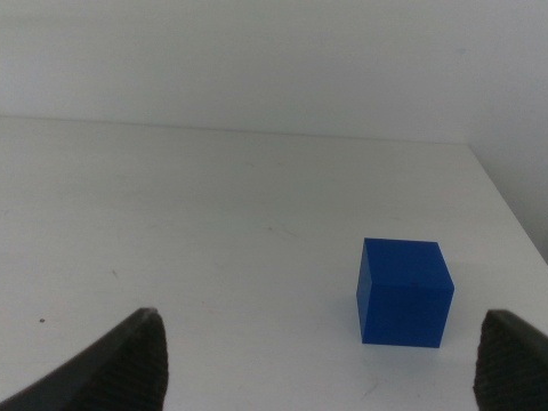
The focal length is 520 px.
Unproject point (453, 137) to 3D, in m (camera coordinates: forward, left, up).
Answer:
(0.647, -0.228, 0.086)

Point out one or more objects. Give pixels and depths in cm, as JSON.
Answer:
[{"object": "blue cube", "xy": [401, 290], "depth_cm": 31.2}]

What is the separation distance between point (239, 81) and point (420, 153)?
9.36 inches

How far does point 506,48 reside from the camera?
0.590 m

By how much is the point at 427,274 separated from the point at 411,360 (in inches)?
2.26

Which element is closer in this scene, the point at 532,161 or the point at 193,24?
the point at 193,24

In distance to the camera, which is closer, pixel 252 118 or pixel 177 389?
pixel 177 389

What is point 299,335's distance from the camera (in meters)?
0.347

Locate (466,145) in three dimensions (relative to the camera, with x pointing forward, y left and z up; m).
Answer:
(0.653, -0.247, 0.077)

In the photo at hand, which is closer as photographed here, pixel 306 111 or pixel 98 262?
pixel 98 262

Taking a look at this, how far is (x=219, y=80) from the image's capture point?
2.060 ft

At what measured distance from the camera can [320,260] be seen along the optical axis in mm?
421

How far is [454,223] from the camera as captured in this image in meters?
0.483

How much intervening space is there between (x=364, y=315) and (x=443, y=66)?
38.8 cm

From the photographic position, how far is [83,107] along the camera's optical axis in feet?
2.148

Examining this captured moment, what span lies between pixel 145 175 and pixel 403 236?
10.43 inches

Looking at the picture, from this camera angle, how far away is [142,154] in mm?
576

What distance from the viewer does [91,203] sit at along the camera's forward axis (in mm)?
479
